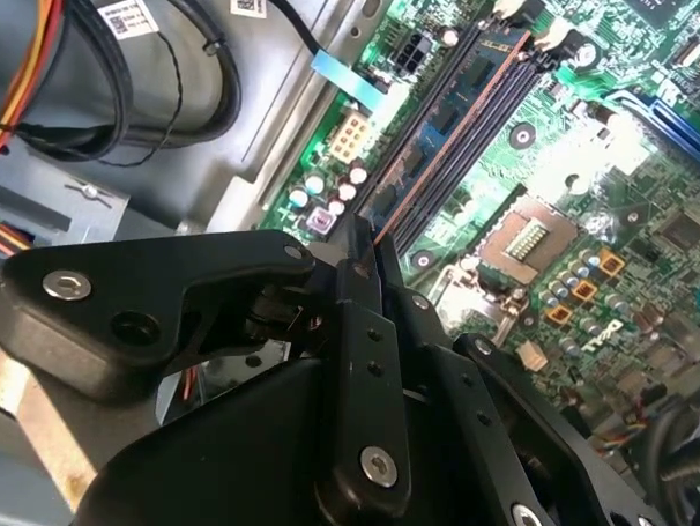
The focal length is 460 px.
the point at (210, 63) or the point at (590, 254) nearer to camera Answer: The point at (210, 63)
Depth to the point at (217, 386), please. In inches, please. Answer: 11.2 inches
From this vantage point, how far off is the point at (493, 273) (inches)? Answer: 9.4 inches
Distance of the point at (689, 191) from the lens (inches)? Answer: 8.6 inches
